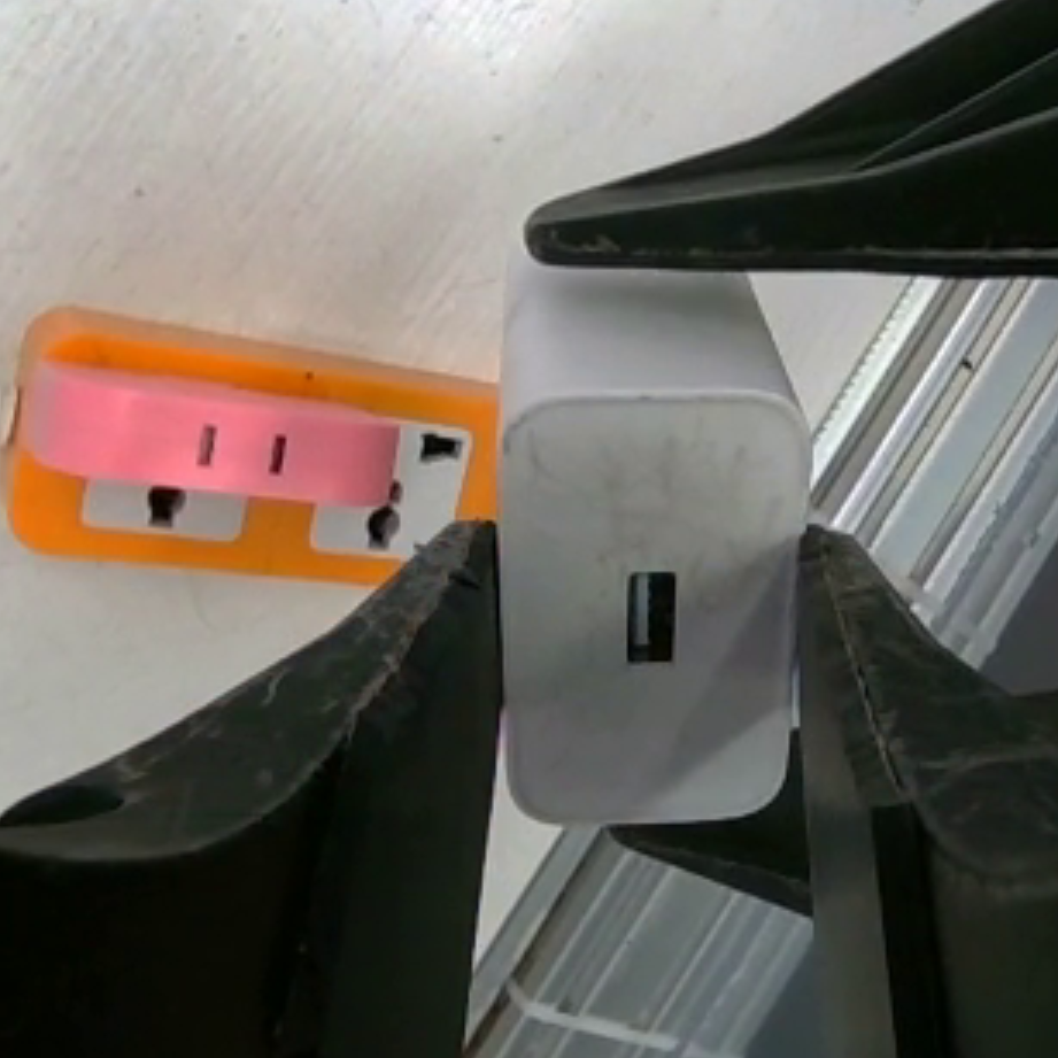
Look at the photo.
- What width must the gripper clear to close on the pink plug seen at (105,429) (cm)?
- 1.9 cm
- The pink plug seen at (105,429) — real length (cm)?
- 6.6 cm
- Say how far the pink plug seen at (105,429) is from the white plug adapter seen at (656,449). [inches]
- 5.5 in
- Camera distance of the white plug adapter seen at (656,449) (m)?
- 0.135 m
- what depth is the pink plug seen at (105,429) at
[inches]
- 9.2 in
